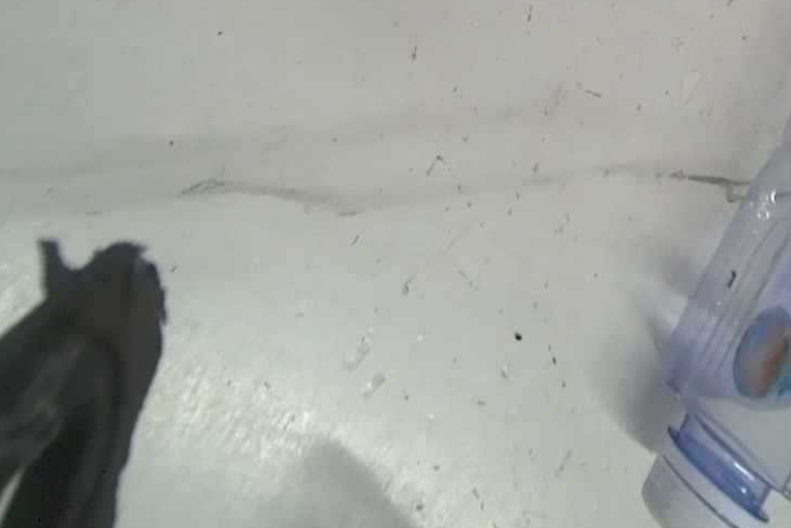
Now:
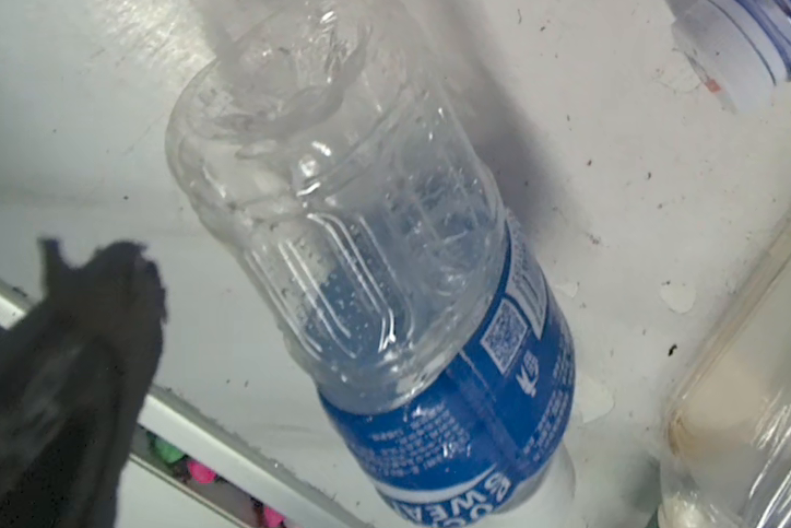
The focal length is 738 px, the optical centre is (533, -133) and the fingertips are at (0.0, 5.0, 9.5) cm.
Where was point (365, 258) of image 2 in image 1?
out of view
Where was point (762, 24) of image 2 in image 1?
[716, 481]
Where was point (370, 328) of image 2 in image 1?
out of view
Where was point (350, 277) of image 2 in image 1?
out of view
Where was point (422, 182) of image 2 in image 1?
out of view
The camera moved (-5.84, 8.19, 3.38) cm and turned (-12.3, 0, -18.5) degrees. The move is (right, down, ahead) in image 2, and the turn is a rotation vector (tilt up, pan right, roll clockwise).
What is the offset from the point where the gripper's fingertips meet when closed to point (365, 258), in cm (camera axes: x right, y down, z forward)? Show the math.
Same point in image 1: out of view, so can't triangulate
Depth ~ 16.1 cm
Right of the camera ~ -3.7 cm
Down from the camera ~ 8.0 cm
Offset = (right, down, depth) - fingertips = (-3.7, 8.0, 16.1) - (0.0, 5.0, 9.5) = (-3.7, 3.0, 6.6) cm
Between the fingers? no
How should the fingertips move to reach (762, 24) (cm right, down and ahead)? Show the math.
Same point in image 1: (716, 481)
Lens distortion: small, but non-square pixels can throw off triangulation
Depth ~ 20.6 cm
Right of the camera ~ 6.4 cm
Down from the camera ~ 4.1 cm
Offset = (right, down, depth) - fingertips = (6.4, 4.1, 20.6) - (0.0, 5.0, 9.5) = (6.4, -0.9, 11.1) cm
Between the fingers? no
